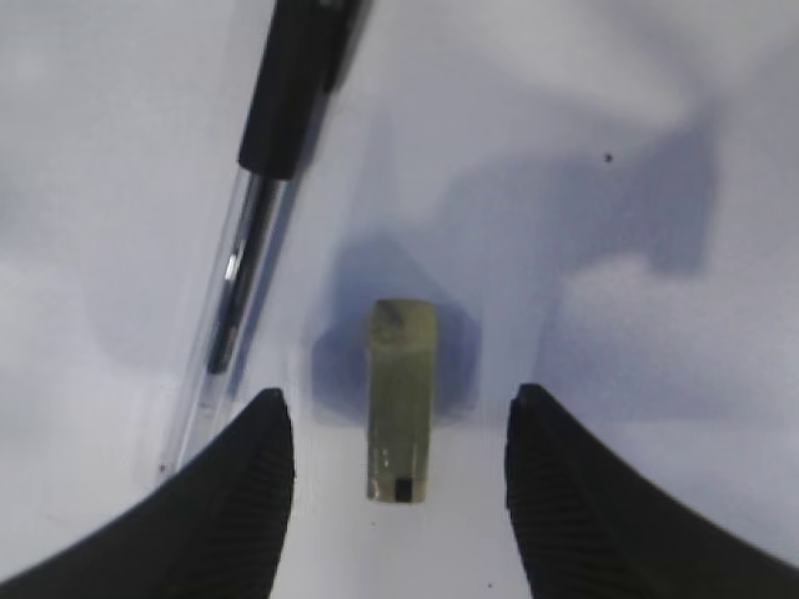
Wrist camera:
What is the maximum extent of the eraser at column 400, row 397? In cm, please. Roughly 3.8 centimeters at its longest.
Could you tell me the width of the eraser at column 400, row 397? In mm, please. 11 millimeters wide.
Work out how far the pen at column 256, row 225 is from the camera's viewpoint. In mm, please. The depth is 117 millimeters.
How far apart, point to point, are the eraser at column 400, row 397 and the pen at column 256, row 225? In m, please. Around 0.042 meters.
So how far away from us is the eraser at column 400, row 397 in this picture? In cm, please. 10.8 centimeters.
